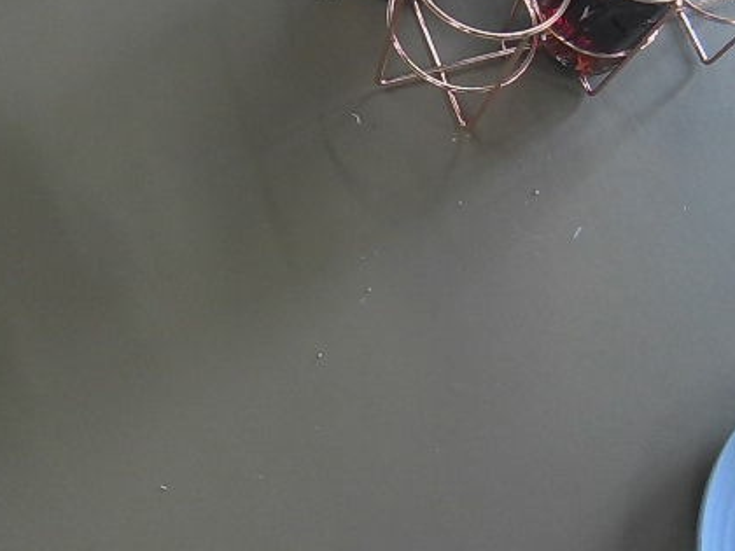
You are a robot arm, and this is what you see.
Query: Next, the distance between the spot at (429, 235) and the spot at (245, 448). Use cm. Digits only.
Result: 14.5
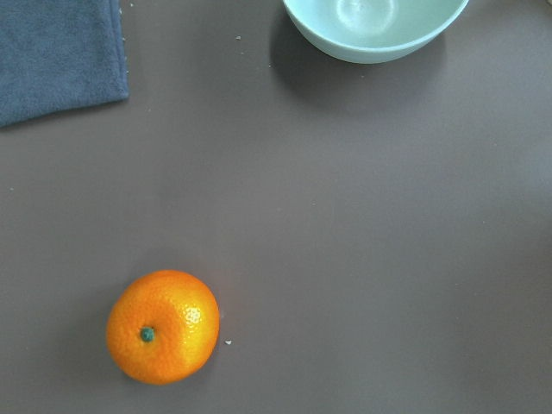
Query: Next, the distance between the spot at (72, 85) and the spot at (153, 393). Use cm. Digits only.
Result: 24.7
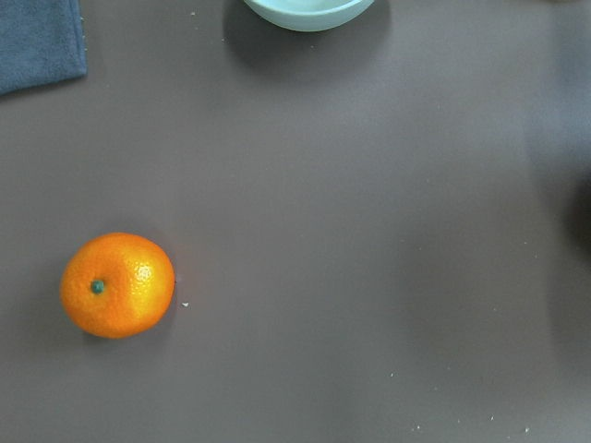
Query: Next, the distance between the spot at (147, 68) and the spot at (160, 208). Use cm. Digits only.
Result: 11.9
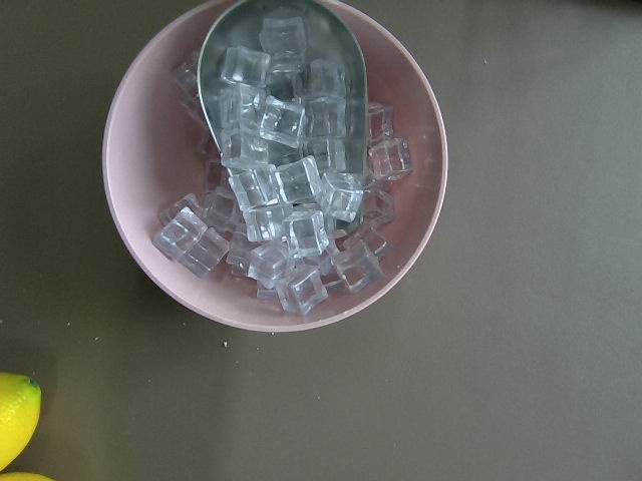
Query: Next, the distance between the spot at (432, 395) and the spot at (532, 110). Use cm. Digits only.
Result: 24.2
